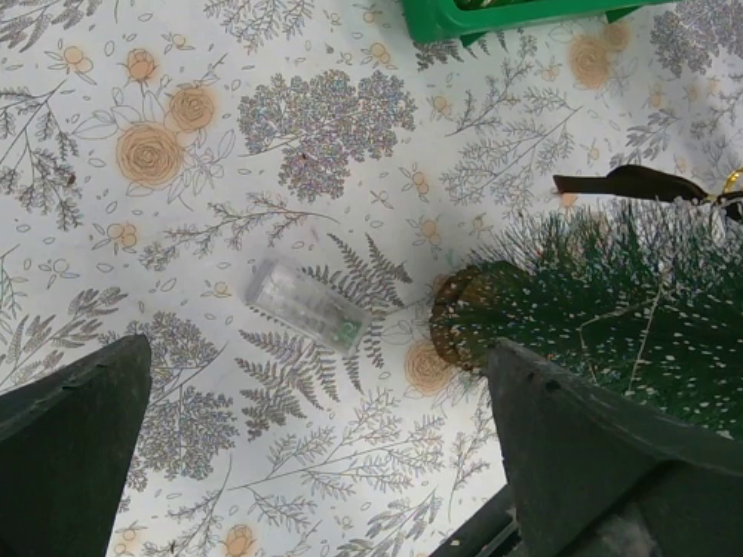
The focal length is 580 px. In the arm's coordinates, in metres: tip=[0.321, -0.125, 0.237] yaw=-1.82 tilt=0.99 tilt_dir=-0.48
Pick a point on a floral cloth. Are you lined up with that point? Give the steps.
Floral cloth: at (107, 111)
Where the gripper would land if it went straight down: (195, 335)
Gap right in the image ≈ -0.058 m
Gap up in the image ≈ 0.134 m
Image right, in the arm's axes = (cos(yaw), sin(yaw)) = (cos(-1.82), sin(-1.82)) = (-0.247, -0.969)
Image up, in the arm's axes = (-sin(yaw), cos(yaw)) = (0.969, -0.247)
Move = gap right × image right + gap up × image up = -0.058 × (-0.247, -0.969) + 0.134 × (0.969, -0.247) = (0.144, 0.023) m
Target = tip + move = (0.321, -0.125) + (0.144, 0.023) = (0.465, -0.102) m
Length of the move = √(0.144² + 0.023²) = 0.146 m
Lined up (within 0.02 m)? 0.146 ≥ 0.02, so no
